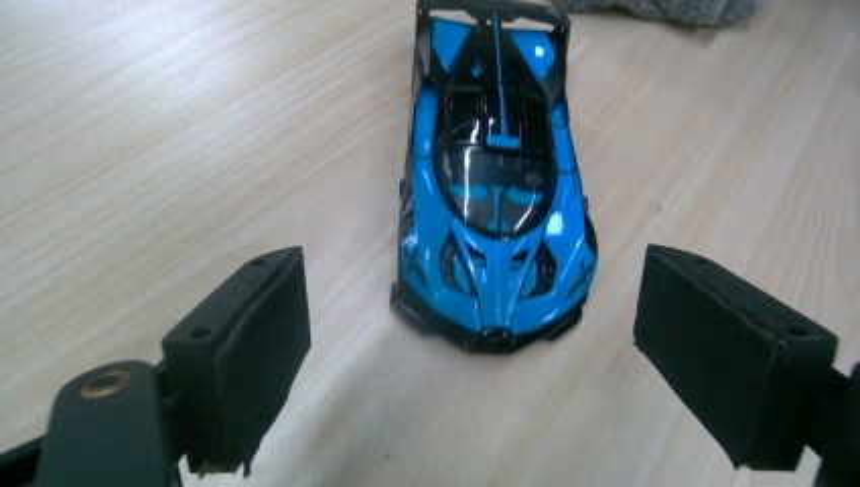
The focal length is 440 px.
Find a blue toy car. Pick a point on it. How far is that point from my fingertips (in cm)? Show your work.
Where the fingertips would meet: pixel (467, 272), depth ~ 11.4 cm
Blue toy car: pixel (497, 252), depth ~ 14.5 cm
Ahead = object depth - fingertip depth = 14.5 - 11.4 = 3.1 cm
Right of the fingertips ~ 1.3 cm
Down from the fingertips ~ -0.5 cm
Straight-line distance = sqrt(ahead**2 + right**2 + down**2) = sqrt(3.1**2 + 1.3**2 + (-0.5)**2) = 3.4 cm
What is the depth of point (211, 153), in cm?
17.7
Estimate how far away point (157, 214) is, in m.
0.161
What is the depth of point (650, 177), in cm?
19.9
